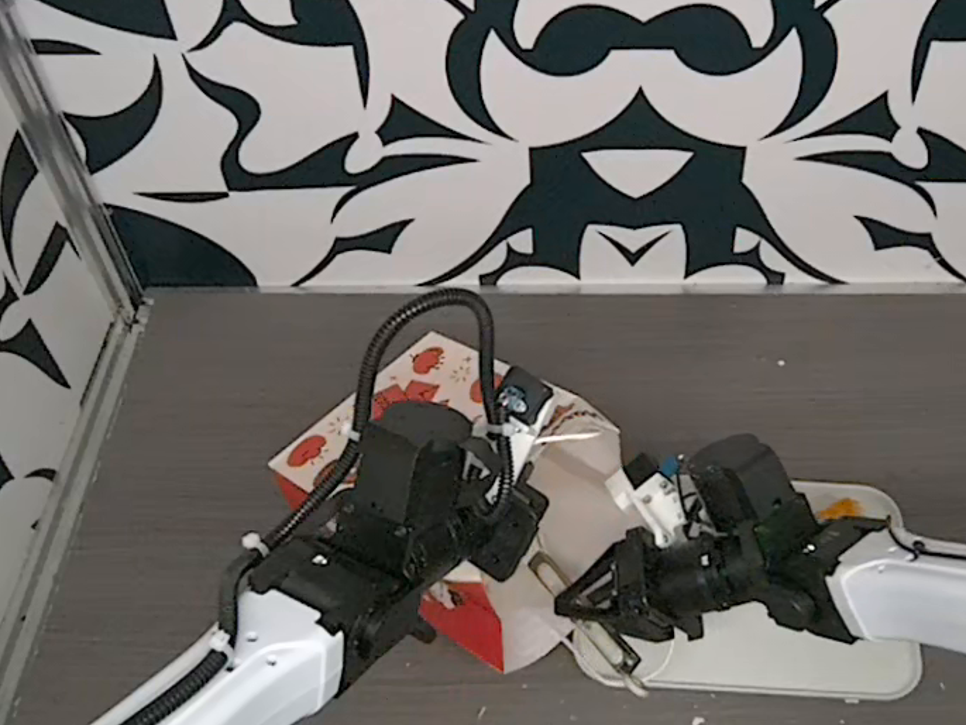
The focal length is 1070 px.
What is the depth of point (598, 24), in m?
1.03
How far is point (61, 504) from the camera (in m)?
1.11
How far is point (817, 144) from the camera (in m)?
1.12
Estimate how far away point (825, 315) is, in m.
1.26
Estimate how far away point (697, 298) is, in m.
1.26
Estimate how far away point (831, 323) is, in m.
1.27
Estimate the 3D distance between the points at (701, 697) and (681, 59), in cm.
61.2
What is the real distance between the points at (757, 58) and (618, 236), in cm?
26.3
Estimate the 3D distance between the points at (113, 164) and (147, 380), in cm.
23.7
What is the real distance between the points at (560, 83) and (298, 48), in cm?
25.8
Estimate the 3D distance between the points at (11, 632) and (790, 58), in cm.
93.4
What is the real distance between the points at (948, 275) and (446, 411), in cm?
81.0
